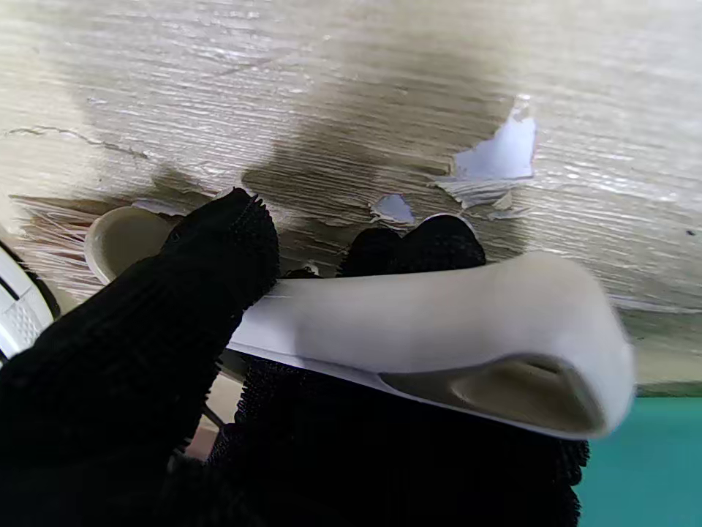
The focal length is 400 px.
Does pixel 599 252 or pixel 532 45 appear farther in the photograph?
pixel 599 252

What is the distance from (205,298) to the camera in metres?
0.070

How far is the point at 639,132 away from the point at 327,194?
5.6 cm

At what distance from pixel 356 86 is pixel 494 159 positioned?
0.028 meters

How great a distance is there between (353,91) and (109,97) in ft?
0.179

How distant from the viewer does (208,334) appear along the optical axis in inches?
2.72

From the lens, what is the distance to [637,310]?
0.101 metres

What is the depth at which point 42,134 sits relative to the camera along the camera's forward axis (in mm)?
98

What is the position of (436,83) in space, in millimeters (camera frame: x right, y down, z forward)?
(13, -29, 67)

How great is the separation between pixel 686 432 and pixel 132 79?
170mm

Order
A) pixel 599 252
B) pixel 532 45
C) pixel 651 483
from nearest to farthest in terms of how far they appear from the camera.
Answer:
pixel 532 45
pixel 599 252
pixel 651 483

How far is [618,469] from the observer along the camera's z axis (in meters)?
0.126

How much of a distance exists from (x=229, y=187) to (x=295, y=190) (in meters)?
0.018

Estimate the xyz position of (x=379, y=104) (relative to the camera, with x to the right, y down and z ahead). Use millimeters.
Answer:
(5, -28, 72)

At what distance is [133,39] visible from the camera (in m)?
0.071

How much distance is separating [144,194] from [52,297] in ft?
0.484

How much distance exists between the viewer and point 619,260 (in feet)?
0.293

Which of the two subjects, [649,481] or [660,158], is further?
[649,481]

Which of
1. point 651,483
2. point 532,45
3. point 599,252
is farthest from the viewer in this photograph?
point 651,483

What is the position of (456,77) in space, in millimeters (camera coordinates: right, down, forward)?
(16, -29, 66)

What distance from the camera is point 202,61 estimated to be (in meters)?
0.072

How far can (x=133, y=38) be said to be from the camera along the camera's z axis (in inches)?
2.79

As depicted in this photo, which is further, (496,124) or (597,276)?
(597,276)
